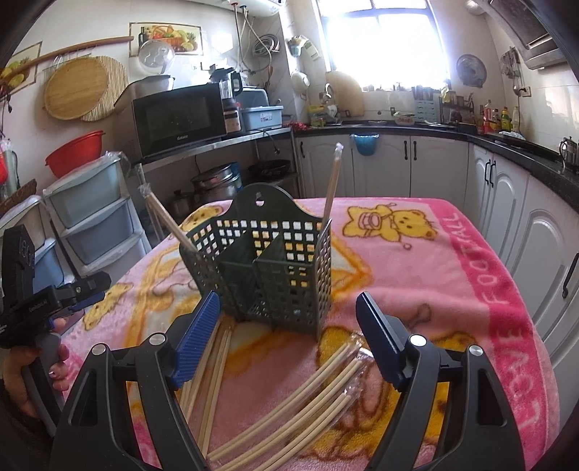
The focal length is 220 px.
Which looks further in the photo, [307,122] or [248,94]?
[307,122]

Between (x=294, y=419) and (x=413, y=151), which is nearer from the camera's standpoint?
(x=294, y=419)

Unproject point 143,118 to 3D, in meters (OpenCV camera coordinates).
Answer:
(-0.557, -0.467, 0.635)

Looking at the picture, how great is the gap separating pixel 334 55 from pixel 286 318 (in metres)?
2.311

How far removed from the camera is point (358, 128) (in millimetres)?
1279

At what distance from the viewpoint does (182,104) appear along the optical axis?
715 millimetres

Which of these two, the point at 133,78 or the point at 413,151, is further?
the point at 413,151

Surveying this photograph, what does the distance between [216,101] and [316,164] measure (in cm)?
94.5

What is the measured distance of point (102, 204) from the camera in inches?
23.44

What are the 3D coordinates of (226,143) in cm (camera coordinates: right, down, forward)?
(-30.4, -47.4, 100.9)

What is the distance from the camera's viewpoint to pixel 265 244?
29.3cm

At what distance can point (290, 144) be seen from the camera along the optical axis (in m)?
1.559

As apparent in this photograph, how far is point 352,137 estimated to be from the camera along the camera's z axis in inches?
50.92

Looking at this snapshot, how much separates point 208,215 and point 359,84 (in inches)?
72.45

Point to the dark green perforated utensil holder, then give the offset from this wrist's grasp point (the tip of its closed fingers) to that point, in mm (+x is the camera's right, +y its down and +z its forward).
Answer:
(275, 268), offset (-12, -8, 81)

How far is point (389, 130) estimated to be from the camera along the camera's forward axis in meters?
1.187

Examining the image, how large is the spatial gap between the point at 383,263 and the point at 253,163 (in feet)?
5.277

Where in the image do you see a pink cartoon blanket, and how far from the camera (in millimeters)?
[416,275], 296 millimeters

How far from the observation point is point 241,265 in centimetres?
22.6
